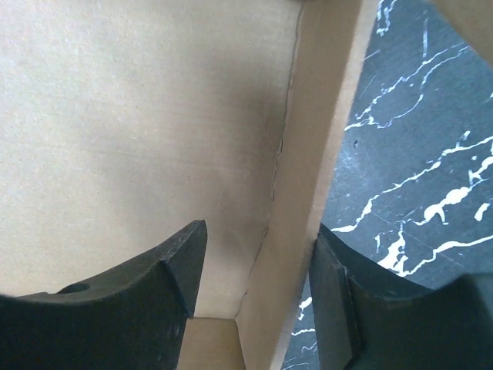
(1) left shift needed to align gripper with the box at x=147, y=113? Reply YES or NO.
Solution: YES.
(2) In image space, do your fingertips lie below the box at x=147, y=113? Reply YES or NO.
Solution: YES.
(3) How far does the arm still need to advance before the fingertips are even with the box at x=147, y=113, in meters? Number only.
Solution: 0.047
